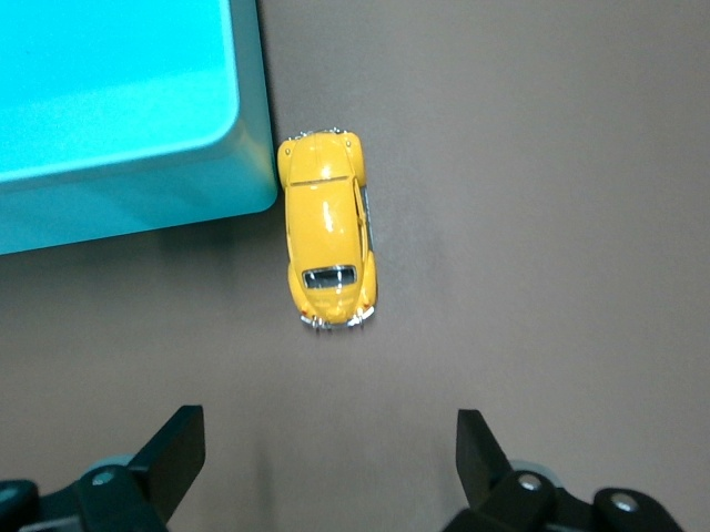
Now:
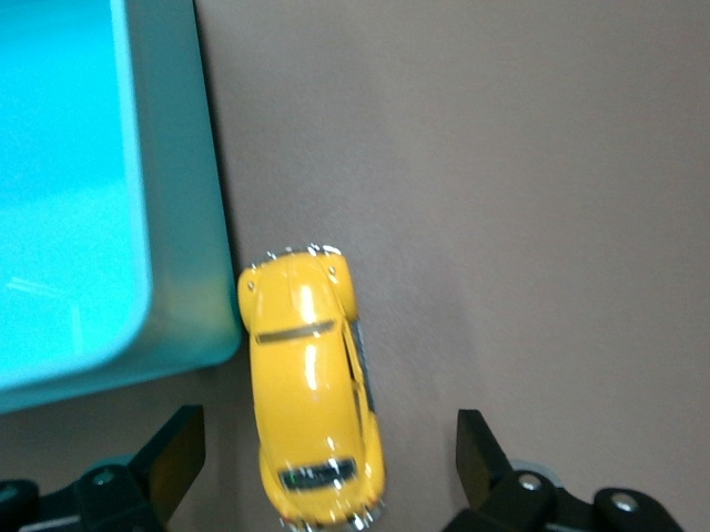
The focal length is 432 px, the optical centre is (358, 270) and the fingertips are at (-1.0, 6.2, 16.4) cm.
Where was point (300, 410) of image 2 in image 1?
[319, 230]
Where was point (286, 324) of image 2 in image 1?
[312, 177]
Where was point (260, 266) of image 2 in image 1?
[294, 139]
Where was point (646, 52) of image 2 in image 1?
out of view
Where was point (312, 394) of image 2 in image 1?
[328, 220]
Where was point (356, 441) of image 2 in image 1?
[358, 257]
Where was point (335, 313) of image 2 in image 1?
[349, 172]
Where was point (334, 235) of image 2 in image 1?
[352, 125]
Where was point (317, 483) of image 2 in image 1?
[329, 286]
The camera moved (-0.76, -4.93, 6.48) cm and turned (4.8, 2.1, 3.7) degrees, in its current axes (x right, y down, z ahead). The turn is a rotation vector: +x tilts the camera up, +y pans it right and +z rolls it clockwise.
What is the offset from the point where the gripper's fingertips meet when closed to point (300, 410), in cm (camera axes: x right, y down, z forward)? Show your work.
Same point in image 1: (319, 230)
Lens distortion: small
With the camera's turn undone = (319, 230) rotated by (-4.8, -2.1, -3.7) degrees = (302, 269)
Parallax in y = 269 - 410 = -141 px
Pixels from centre = 269 - 270 = -1 px
Depth = (focal length * move down - pixels from centre * move ahead) / parallax = (432 * (-4.93) - (-1) * 6.48) / (-141) = (-2129.76 - (-6.48)) / (-141) = -2123.28 / (-141) = 15.1 cm
Right of the camera = (x - centre x) * depth / focal length = (300 - 358) * 15.1 / 432 = -2.0 cm
Down from the camera = (y - centre y) * depth / focal length = (410 - 270) * 15.1 / 432 = 4.9 cm
From the fingertips = (right, down, depth) - fingertips = (-2.0, 4.9, 15.1) - (-1.0, 6.2, 16.4) = (-1.0, -1.3, -1.3) cm
Would closing now pinch that exact spot? maybe
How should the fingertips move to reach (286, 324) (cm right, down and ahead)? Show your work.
Same point in image 1: (312, 177)
Lens distortion: small
With the camera's turn undone = (312, 177) rotated by (-4.8, -2.1, -3.7) degrees = (292, 218)
Parallax in y = 218 - 324 = -106 px
Pixels from centre = 218 - 270 = -52 px
Depth = (focal length * move down - pixels from centre * move ahead) / parallax = (432 * (-4.93) - (-52) * 6.48) / (-106) = (-2129.76 - (-336.96)) / (-106) = -1792.8 / (-106) = 16.9 cm
Right of the camera = (x - centre x) * depth / focal length = (286 - 358) * 16.9 / 432 = -2.8 cm
Down from the camera = (y - centre y) * depth / focal length = (324 - 270) * 16.9 / 432 = 2.1 cm
From the fingertips = (right, down, depth) - fingertips = (-2.8, 2.1, 16.9) - (-1.0, 6.2, 16.4) = (-1.8, -4.1, 0.5) cm
Would closing now pinch that exact spot? no
